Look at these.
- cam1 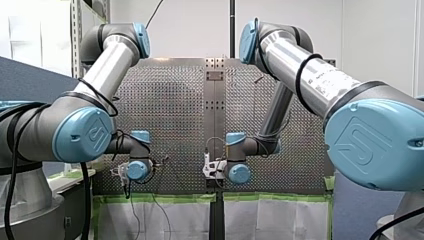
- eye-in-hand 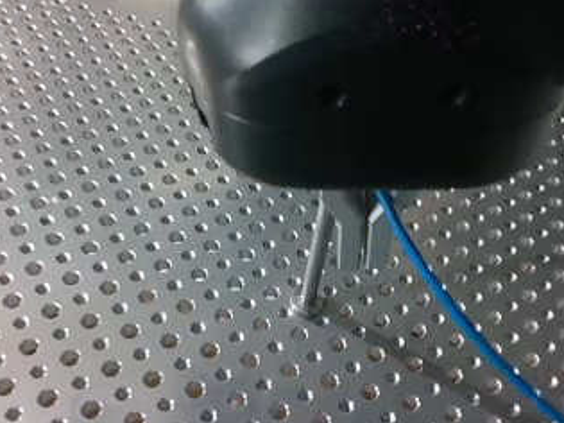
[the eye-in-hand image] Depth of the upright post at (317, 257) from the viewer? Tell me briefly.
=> I'd say 251 mm.
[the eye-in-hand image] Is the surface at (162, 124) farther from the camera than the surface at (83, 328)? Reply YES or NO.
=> YES
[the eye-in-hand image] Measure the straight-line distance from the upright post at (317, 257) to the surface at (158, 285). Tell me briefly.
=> Just about 90 mm.
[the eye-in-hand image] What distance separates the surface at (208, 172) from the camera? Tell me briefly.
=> I'd say 341 mm.
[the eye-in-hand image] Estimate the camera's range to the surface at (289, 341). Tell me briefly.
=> 272 mm from the camera.
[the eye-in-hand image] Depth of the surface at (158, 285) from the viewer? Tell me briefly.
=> About 288 mm from the camera.
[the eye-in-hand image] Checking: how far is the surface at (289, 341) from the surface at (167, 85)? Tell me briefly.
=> My estimate is 212 mm.
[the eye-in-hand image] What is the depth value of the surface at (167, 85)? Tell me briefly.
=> Depth: 392 mm.
